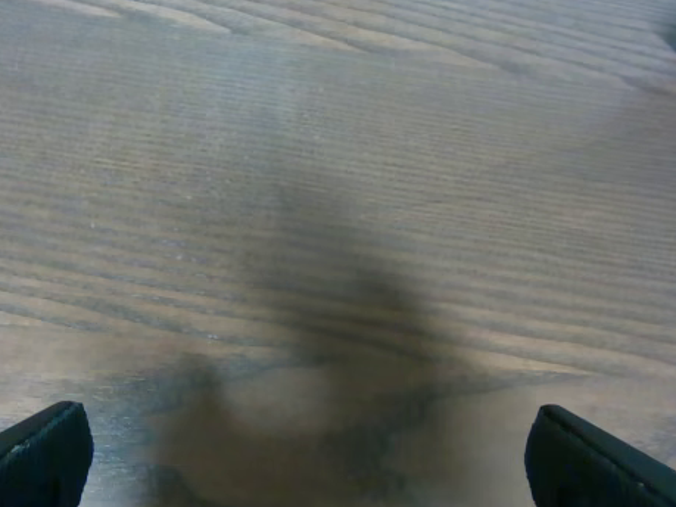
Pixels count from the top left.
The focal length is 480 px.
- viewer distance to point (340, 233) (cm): 22
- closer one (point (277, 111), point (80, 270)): point (80, 270)
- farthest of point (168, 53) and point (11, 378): point (168, 53)
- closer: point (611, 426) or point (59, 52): point (611, 426)
